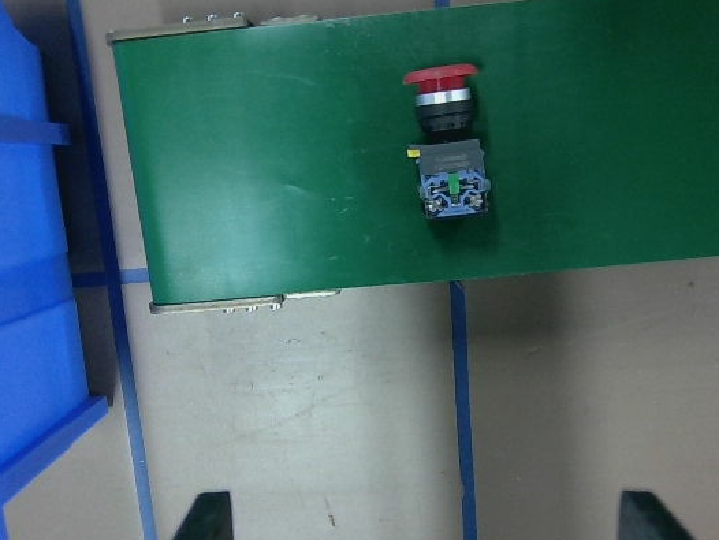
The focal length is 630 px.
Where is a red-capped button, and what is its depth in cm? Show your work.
Position in the image: (440, 78)
Edges: (405, 83), (475, 73)
Span in the image = sqrt((475 - 405)^2 + (83 - 73)^2) = 71 px
Physical span: about 3.9 cm
Depth = focal length * physical span / span in the image = 630 * 3.9 / 71 = 34.6 cm
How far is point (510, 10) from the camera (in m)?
0.343
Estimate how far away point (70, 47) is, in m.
0.418
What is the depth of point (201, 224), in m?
0.367
